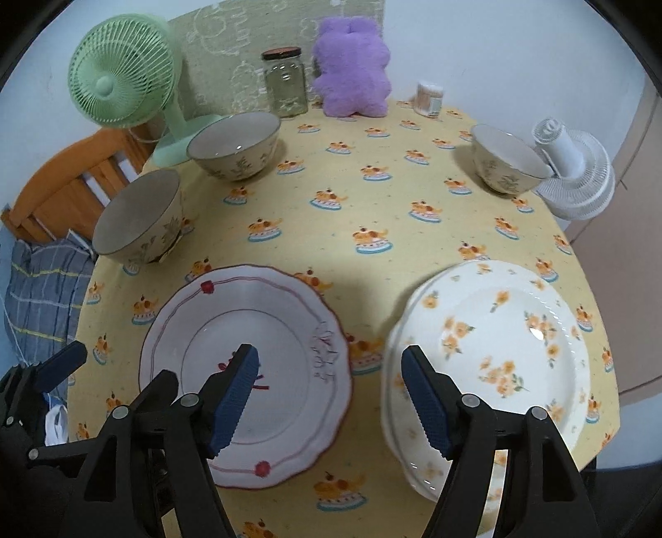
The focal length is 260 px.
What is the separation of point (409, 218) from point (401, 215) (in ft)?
0.034

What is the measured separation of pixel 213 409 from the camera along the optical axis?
0.067 meters

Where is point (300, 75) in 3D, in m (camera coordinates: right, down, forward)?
(-0.050, -0.361, 0.331)

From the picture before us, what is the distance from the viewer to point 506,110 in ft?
1.419

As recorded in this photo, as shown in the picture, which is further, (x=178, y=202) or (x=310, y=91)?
(x=310, y=91)

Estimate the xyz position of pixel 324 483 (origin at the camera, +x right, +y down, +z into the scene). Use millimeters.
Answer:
(-3, 148, 148)

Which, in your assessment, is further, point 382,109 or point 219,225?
point 382,109

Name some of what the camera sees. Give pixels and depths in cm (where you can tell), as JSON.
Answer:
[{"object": "yellow tablecloth", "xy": [331, 174], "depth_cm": 30.5}, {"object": "white fan", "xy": [575, 174]}, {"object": "red flower", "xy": [207, 287], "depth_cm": 20.0}]

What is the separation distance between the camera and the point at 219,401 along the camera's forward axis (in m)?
0.072

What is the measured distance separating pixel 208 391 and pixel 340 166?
31.1cm

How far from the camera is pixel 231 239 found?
0.852 feet

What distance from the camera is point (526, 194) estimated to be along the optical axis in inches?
11.63

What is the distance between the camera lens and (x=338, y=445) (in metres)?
0.163

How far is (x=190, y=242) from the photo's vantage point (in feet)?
0.861

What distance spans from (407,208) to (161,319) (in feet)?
0.904

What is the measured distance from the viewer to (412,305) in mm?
176

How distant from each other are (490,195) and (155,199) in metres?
0.435

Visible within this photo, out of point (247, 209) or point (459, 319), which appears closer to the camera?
point (459, 319)
